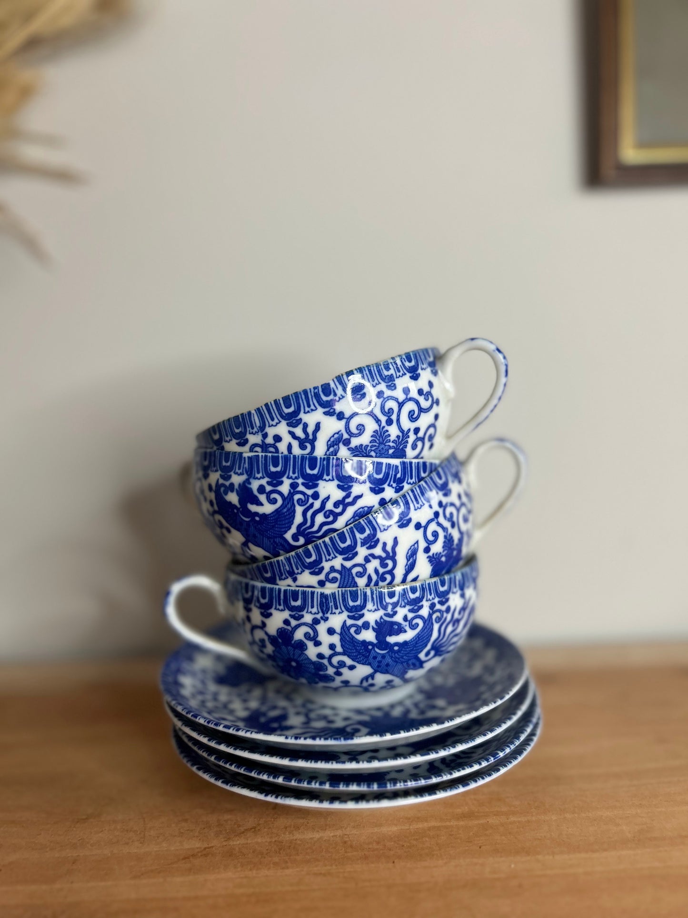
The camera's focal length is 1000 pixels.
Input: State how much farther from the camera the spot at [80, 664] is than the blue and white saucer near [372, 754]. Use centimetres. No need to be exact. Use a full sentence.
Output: Seen from the camera, the spot at [80, 664] lies further off than the blue and white saucer near [372, 754] by about 12 cm.
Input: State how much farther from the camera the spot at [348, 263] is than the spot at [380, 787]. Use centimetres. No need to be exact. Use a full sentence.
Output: Seen from the camera, the spot at [348, 263] lies further off than the spot at [380, 787] by about 12 cm.
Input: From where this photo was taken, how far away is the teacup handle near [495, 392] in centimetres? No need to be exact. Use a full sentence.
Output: The picture puts the teacup handle near [495, 392] at a depth of 39 cm.
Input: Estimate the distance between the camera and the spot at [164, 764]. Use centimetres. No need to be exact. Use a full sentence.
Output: The spot at [164, 764] appears at a camera distance of 41 cm.
